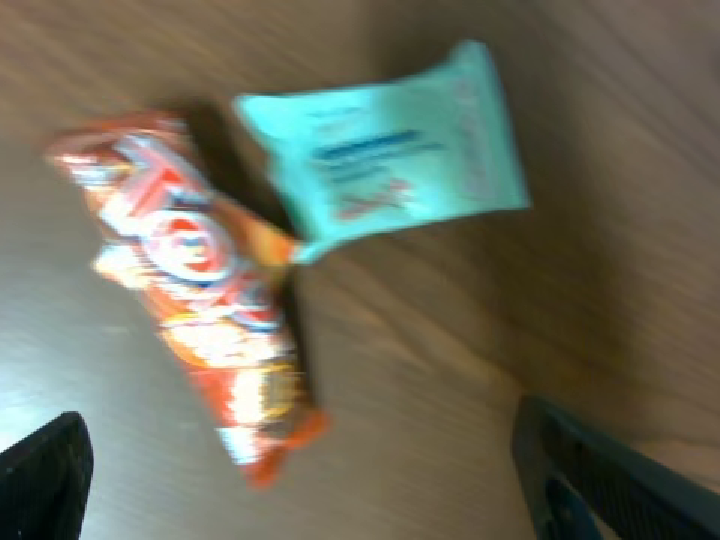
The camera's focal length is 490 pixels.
In image coordinates, is the end effector's position left of the teal packet seen at <392, 150>?
Yes
Going by the photo, to move the teal packet seen at <392, 150> to where the snack packet seen at <192, 252> is, would you go right or left?
left
Which vertical direction in the frame gets the snack packet seen at <192, 252> over to the teal packet seen at <392, 150>?
up
Hey, if I nudge the gripper 0.047 metres forward, are the fingertips going to end up past the snack packet seen at <192, 252>?
No
